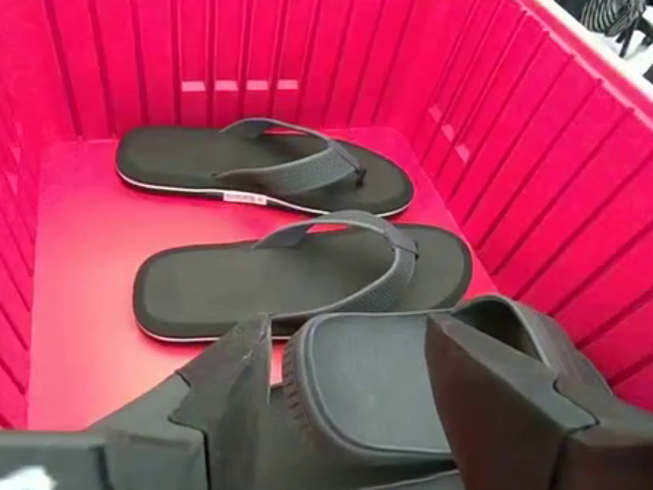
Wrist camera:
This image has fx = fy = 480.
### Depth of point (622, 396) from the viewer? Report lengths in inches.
13.4 inches

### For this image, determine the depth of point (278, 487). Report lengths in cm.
27.5 centimetres

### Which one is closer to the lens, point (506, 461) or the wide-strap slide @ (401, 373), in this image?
point (506, 461)

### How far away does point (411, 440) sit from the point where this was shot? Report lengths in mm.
236 millimetres

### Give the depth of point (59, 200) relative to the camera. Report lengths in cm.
40.9 centimetres

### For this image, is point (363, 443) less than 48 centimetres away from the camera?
yes

